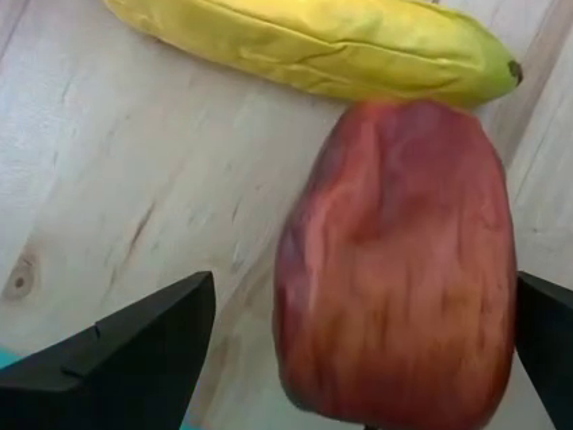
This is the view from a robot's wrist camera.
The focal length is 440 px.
<question>Is the surface at (376, 146) farther from the camera than the surface at (250, 54), or is it the other way around?</question>
<answer>the surface at (250, 54)</answer>
<question>What depth would a depth sensor at the camera report for the yellow banana near (290, 26) in centimetres?</question>
<answer>11 centimetres</answer>
<question>Roughly how much farther back than the surface at (89, 378) is the surface at (188, 351) in centimetres?</question>
<answer>3 centimetres</answer>
<question>Which is closer: the surface at (332, 340), the surface at (205, 299)?</question>
<answer>the surface at (332, 340)</answer>
<question>please estimate depth for the surface at (442, 127)
[centimetres]</question>
<answer>9 centimetres</answer>
<question>Taking depth into account, what's the distance between the surface at (250, 54) and the surface at (205, 299) in centimetres?</question>
<answer>7 centimetres</answer>
<question>How far would I have to move to get from the yellow banana near (290, 26) to the surface at (332, 340) in a straight line in centimetres?</question>
<answer>8 centimetres</answer>
<question>What's the spatial distance between the surface at (442, 127) and the surface at (188, 351) in centimetres?</question>
<answer>7 centimetres</answer>
